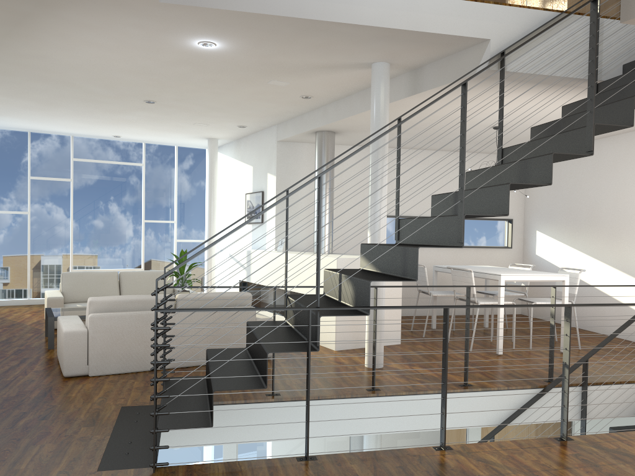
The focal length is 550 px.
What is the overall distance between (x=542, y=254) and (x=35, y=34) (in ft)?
20.2

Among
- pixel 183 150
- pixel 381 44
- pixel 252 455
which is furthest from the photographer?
pixel 183 150

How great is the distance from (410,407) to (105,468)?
2021 mm

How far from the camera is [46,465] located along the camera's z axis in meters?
2.44

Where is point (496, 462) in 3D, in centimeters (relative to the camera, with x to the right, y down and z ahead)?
(83, 98, 256)

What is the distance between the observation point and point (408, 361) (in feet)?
15.2

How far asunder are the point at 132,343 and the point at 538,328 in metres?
4.62

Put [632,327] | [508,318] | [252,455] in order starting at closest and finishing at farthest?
1. [252,455]
2. [632,327]
3. [508,318]

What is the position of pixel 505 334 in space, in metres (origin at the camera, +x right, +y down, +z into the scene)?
(2.05, 0.90, 6.02)

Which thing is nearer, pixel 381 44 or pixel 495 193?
pixel 495 193

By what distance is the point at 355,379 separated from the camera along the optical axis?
4.02 meters

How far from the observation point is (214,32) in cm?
372

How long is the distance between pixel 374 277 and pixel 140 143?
21.5 feet

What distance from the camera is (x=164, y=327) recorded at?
239 centimetres

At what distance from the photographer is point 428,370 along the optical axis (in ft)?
14.2

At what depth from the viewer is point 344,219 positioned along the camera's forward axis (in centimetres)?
703

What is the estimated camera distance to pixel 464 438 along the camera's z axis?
15.6 ft

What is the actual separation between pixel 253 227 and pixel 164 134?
180 centimetres

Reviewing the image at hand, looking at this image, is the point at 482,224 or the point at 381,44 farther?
the point at 482,224

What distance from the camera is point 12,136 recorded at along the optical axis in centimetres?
755

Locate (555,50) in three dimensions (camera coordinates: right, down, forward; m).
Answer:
(1.67, -1.42, 3.86)

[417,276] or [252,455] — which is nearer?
[417,276]

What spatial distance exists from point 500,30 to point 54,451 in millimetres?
3691
